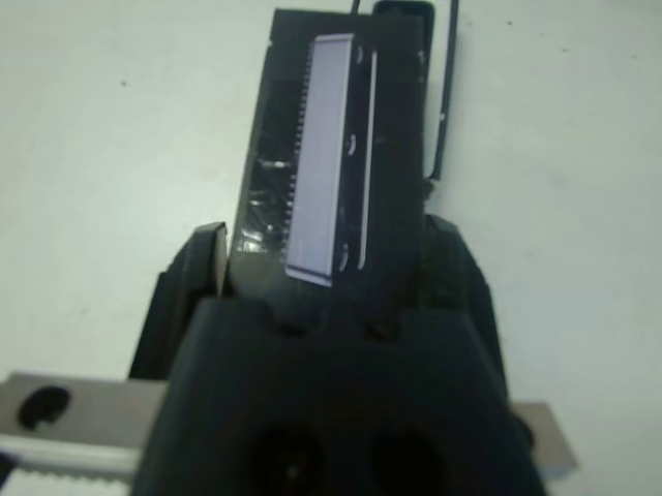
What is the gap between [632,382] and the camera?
4.27 inches

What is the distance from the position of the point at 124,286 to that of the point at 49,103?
0.129 metres

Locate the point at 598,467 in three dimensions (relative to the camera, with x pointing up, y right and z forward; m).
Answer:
(-0.077, 0.101, 0.102)

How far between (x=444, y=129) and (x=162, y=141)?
137mm

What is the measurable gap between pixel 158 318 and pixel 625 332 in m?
0.162

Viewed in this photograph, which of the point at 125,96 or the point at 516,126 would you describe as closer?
the point at 516,126

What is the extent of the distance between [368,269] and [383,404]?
4.3 centimetres

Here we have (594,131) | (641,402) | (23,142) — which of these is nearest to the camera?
(641,402)

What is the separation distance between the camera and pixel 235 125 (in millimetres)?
158

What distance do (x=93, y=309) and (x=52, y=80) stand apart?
0.150 metres

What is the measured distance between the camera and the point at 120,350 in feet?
0.430

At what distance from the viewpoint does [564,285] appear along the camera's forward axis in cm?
12.1

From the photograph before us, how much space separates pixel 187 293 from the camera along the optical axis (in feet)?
0.242

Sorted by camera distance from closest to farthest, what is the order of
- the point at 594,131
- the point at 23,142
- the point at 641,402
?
the point at 641,402 < the point at 594,131 < the point at 23,142

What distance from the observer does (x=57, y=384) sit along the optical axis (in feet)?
0.168

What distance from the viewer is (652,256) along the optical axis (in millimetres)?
120

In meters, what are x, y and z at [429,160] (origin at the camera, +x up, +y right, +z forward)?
(0.035, 0.047, 0.121)

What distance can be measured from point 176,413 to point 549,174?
164mm

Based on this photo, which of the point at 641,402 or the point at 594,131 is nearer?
the point at 641,402

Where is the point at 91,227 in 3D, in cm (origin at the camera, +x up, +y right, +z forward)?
(1.1, -10.9, 15.0)

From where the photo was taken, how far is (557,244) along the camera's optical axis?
0.125 meters

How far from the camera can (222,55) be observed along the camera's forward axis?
172mm

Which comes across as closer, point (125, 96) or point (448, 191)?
point (448, 191)
